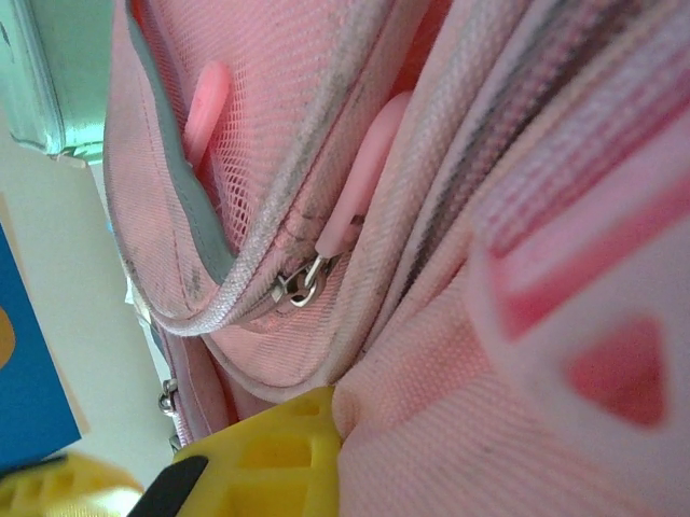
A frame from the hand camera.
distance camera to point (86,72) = 363 mm
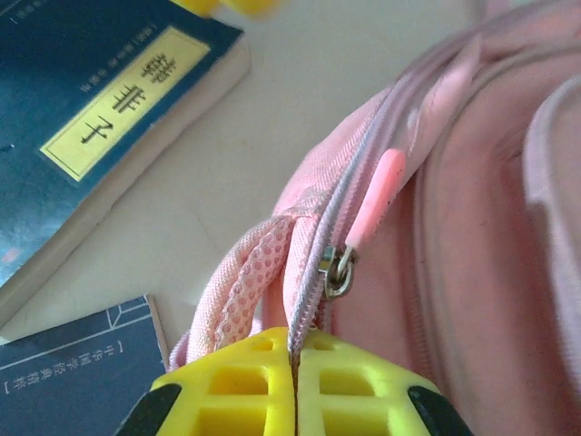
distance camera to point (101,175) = 159 mm
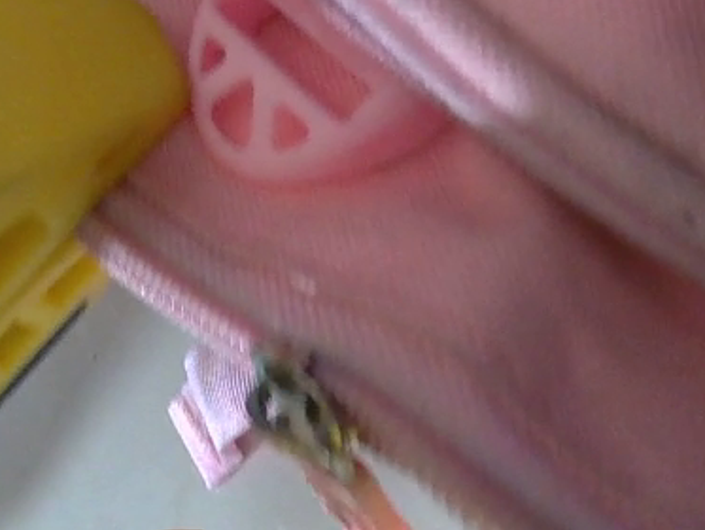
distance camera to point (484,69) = 67 mm
